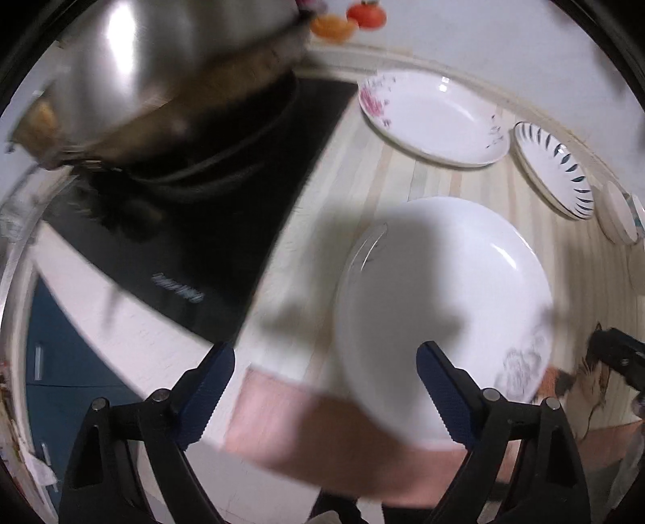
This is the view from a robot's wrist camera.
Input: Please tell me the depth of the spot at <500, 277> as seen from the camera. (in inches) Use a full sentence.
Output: The spot at <500, 277> sits 7.5 in from the camera.
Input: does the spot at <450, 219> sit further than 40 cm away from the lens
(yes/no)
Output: No
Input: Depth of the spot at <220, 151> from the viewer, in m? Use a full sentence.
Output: The camera sees the spot at <220, 151> at a depth of 0.192 m.
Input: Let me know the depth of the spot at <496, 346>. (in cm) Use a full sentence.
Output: The z-distance from the camera to the spot at <496, 346> is 17.3 cm.
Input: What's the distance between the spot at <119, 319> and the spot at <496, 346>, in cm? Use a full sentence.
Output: The segment joining the spot at <119, 319> and the spot at <496, 346> has a length of 38.7 cm.
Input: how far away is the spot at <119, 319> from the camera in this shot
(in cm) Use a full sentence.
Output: The distance between the lens and the spot at <119, 319> is 20.6 cm.
